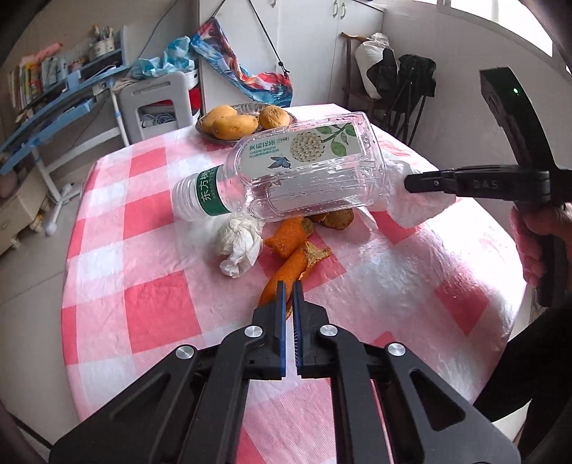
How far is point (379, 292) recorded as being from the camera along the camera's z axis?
0.485 ft

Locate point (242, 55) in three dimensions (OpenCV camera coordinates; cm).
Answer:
(-20.2, -85.5, 79.6)

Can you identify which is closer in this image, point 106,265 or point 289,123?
point 106,265

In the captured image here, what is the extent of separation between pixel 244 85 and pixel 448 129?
1.13m

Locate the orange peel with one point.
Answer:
[286,276]

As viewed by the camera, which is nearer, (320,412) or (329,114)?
(320,412)

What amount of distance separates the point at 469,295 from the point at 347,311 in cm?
12.4

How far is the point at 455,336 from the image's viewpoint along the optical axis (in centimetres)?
11.8

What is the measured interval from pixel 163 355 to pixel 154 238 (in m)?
0.10

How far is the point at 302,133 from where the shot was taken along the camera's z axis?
0.422ft

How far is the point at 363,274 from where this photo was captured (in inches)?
6.22

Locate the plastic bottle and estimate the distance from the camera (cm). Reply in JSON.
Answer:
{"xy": [296, 171], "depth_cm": 12.3}

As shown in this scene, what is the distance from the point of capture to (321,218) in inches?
7.11

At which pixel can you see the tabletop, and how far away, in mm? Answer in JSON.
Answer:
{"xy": [150, 250], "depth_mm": 161}

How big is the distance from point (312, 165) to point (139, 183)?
0.698ft

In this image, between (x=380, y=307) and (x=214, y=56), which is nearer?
(x=380, y=307)

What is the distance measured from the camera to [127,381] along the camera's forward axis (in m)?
0.09

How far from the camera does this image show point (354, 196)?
0.13 meters

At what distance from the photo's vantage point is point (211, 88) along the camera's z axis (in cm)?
86.9

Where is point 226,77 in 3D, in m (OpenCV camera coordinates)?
(-0.280, -0.743, 0.841)
